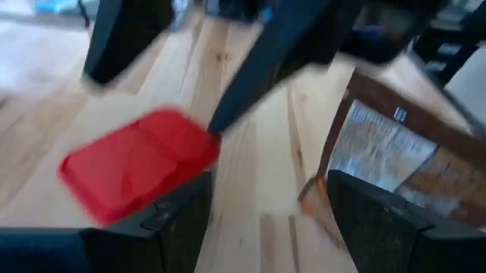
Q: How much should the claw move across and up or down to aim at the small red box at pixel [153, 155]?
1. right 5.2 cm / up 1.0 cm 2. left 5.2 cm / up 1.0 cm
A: 2. left 5.2 cm / up 1.0 cm
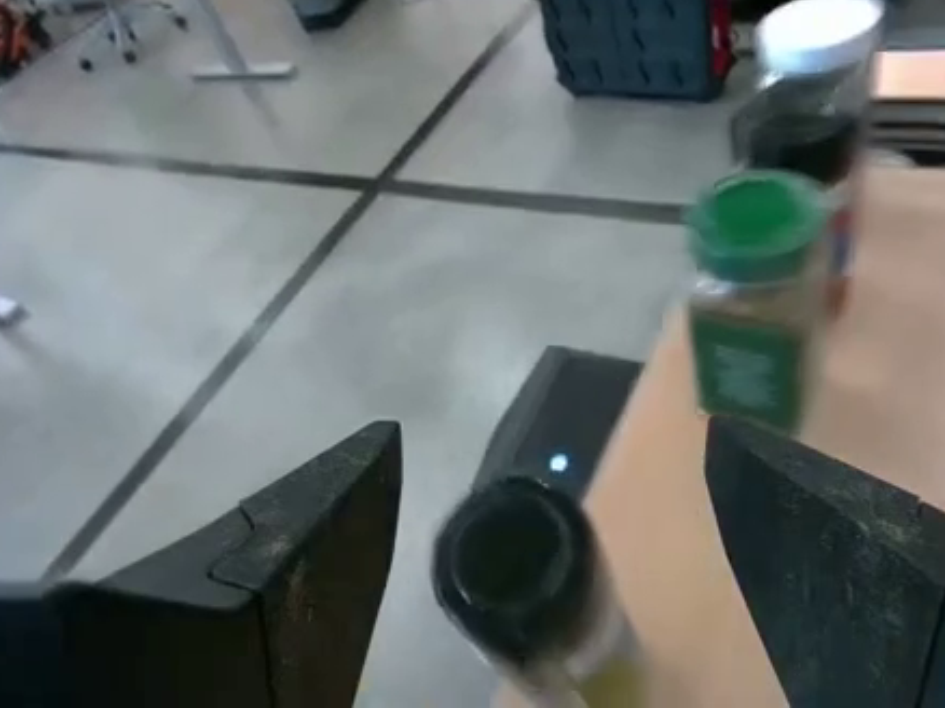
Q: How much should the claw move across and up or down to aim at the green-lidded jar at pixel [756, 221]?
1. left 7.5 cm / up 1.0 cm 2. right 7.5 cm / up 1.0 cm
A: 2. right 7.5 cm / up 1.0 cm
